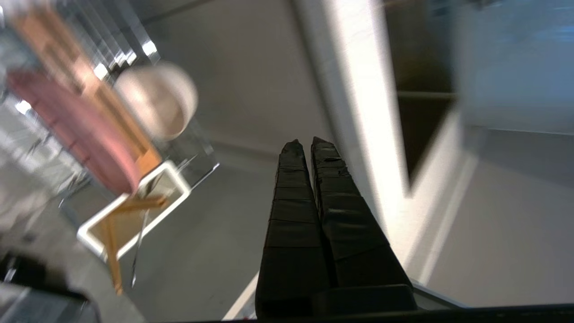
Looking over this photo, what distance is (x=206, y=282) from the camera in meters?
0.443

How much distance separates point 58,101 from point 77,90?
0.240 ft

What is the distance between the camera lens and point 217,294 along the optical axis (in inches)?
16.46

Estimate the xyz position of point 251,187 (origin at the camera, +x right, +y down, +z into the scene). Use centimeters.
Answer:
(-7.5, 4.7, 60.9)

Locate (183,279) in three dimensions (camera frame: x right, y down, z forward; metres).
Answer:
(-0.168, 0.185, 0.466)

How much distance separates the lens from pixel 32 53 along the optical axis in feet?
1.279

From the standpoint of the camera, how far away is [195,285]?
1.466ft

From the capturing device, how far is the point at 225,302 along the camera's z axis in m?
0.402

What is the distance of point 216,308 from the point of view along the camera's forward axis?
1.316 feet

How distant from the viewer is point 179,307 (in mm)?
431

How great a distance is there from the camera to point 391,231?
561 mm

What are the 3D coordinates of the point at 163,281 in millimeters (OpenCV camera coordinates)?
(-208, 194, 484)

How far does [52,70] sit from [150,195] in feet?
0.761

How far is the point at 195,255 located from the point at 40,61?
1.200 feet

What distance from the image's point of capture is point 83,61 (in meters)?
0.428
